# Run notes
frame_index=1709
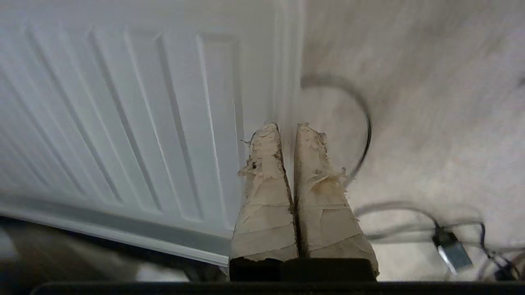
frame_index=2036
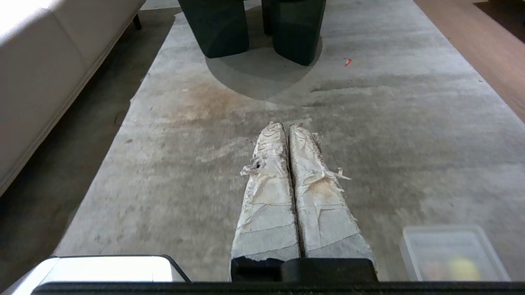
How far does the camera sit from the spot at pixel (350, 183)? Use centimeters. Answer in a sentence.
The spot at pixel (350, 183) sits 80.1 cm from the camera.
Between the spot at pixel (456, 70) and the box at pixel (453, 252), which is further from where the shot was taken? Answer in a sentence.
Between the box at pixel (453, 252) and the spot at pixel (456, 70), the one lying at greater depth is the spot at pixel (456, 70).
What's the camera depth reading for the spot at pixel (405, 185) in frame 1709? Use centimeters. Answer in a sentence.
The estimated depth of the spot at pixel (405, 185) in frame 1709 from the camera is 50.3 cm.
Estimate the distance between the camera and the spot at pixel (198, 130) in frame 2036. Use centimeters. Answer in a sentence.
Relative to the camera, the spot at pixel (198, 130) in frame 2036 sits at a depth of 101.2 cm.
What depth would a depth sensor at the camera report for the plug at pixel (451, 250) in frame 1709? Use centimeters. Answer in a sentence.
The distance from the camera to the plug at pixel (451, 250) in frame 1709 is 55.8 cm.
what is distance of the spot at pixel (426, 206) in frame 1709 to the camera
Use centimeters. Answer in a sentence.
The spot at pixel (426, 206) in frame 1709 lies at roughly 53.3 cm from the camera.
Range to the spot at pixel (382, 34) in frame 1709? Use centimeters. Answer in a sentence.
In camera coordinates, the spot at pixel (382, 34) in frame 1709 has a depth of 38.0 cm.
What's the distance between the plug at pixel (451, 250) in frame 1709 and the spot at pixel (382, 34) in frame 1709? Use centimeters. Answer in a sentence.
The Euclidean distance from the plug at pixel (451, 250) in frame 1709 to the spot at pixel (382, 34) in frame 1709 measures 48.4 cm.
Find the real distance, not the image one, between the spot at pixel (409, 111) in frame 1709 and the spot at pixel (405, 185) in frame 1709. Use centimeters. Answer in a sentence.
The distance from the spot at pixel (409, 111) in frame 1709 to the spot at pixel (405, 185) in frame 1709 is 15.2 cm.
